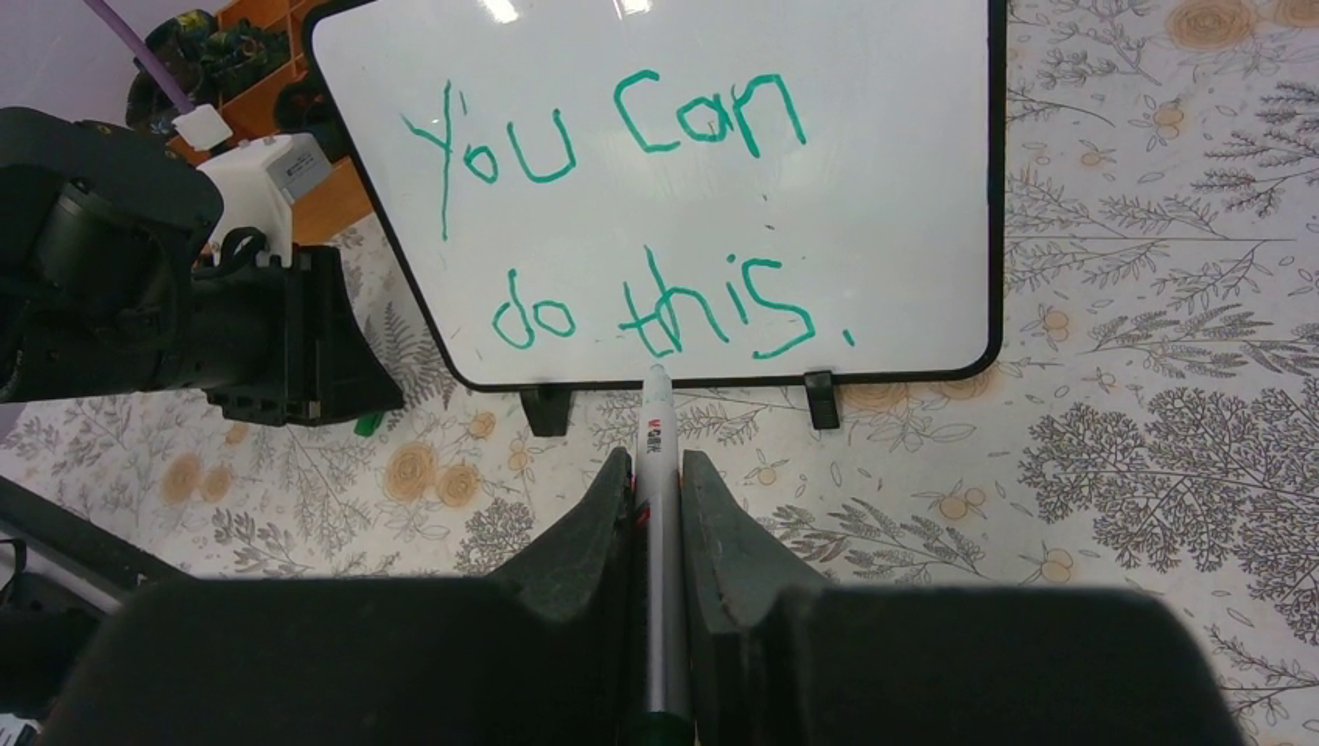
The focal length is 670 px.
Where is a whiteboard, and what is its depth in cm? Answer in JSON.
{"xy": [711, 159], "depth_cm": 28.2}
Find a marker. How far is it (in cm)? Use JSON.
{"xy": [671, 714], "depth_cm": 8.1}
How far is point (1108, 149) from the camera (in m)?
0.349
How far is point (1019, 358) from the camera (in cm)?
32.5
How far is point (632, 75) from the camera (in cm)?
27.4
